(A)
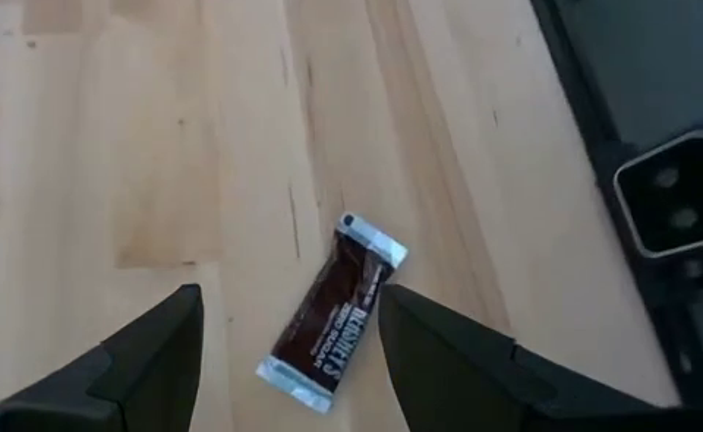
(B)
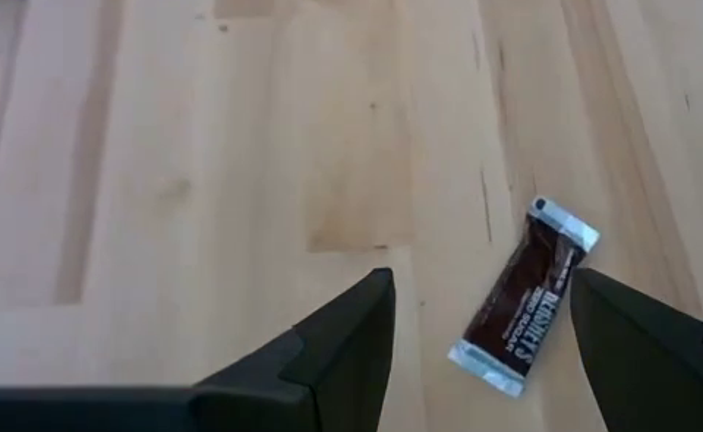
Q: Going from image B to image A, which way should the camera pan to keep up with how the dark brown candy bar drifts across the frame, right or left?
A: left
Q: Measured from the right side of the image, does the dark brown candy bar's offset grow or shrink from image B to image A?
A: grow
